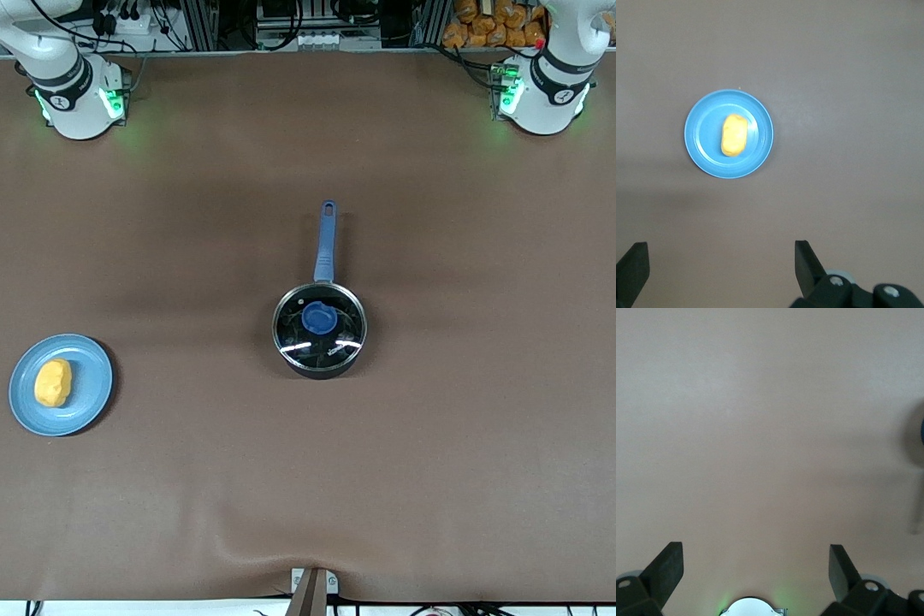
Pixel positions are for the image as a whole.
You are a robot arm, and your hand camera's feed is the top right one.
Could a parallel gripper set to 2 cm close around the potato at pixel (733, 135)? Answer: No
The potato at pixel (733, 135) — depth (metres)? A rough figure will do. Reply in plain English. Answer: The range from the camera to the potato at pixel (733, 135) is 0.52 m.
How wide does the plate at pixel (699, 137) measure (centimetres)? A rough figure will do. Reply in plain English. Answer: The breadth of the plate at pixel (699, 137) is about 20 cm.
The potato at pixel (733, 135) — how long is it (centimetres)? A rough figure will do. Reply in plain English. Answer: Judging from the image, the potato at pixel (733, 135) is about 9 cm long.
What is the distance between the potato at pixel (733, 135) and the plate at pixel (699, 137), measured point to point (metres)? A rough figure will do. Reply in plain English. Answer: The Euclidean distance from the potato at pixel (733, 135) to the plate at pixel (699, 137) measures 0.09 m.
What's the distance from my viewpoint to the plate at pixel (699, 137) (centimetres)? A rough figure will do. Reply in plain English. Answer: The plate at pixel (699, 137) lies at roughly 56 cm from the camera.
